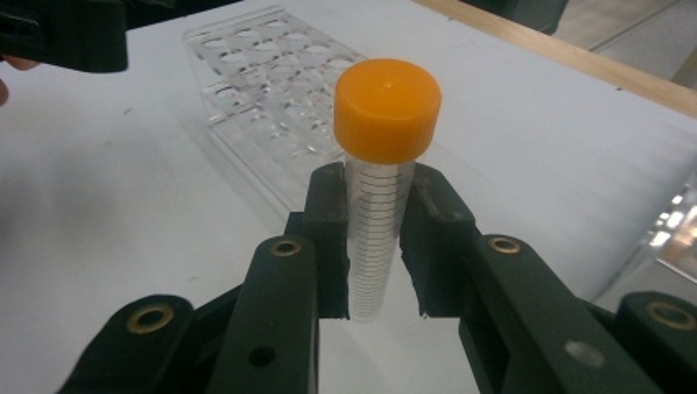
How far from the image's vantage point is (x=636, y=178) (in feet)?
0.83

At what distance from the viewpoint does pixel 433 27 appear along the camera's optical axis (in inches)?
16.17

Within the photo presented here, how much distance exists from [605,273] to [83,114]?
0.39m

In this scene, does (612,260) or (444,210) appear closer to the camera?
(444,210)

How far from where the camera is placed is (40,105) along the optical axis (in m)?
0.29

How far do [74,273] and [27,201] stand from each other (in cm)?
7.6

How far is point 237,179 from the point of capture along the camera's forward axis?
9.66 inches

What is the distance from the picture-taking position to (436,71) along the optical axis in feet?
1.13

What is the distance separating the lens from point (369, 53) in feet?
1.20

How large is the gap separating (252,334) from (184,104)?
0.30 meters

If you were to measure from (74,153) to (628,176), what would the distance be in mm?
402

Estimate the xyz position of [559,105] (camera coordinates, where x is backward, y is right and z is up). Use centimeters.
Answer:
(-31.1, 18.7, 8.1)

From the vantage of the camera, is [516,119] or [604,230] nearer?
[604,230]

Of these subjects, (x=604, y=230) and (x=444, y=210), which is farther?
(x=604, y=230)

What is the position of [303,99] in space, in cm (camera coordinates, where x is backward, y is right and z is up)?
(-19.1, -2.3, 5.3)

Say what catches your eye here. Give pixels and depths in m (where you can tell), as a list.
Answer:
- orange cap (387,117): 0.057 m
- clear plastic rack (272,84)

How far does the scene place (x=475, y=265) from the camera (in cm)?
7.3

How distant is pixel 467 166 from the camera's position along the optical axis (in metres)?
0.26
